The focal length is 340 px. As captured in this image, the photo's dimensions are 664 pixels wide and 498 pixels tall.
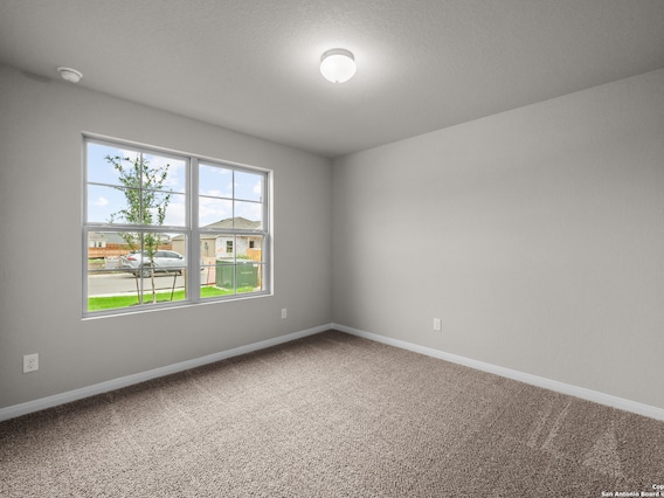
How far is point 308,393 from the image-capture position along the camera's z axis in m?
2.88

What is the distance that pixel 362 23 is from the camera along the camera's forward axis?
1.99 metres

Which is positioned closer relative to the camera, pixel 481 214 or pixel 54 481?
pixel 54 481

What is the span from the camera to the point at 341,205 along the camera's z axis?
15.7 feet

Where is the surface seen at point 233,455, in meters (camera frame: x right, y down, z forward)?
(-0.59, 1.22, 2.04)

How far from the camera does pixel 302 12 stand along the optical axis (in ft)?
6.19

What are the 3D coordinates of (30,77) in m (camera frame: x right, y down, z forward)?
(-2.22, -1.26, 2.51)

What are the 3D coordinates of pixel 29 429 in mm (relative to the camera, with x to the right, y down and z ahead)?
(-2018, 1205, 2270)

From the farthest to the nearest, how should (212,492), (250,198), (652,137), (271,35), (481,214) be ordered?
1. (250,198)
2. (481,214)
3. (652,137)
4. (271,35)
5. (212,492)

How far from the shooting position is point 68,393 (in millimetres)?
2670

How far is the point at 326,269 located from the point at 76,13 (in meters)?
3.65

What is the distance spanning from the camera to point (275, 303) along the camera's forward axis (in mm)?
4221

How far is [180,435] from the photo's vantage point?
224cm

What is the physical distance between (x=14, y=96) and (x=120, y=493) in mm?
2724

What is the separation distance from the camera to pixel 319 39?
2.12 metres

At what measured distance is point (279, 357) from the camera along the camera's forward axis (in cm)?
375

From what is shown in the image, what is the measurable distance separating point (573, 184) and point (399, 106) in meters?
1.60

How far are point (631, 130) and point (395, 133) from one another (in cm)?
203

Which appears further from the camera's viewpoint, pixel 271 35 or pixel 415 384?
pixel 415 384

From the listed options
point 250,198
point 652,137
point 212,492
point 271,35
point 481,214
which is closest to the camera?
point 212,492

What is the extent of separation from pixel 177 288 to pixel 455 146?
321cm

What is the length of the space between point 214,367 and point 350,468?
1.96 m

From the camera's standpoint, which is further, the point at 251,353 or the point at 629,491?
the point at 251,353
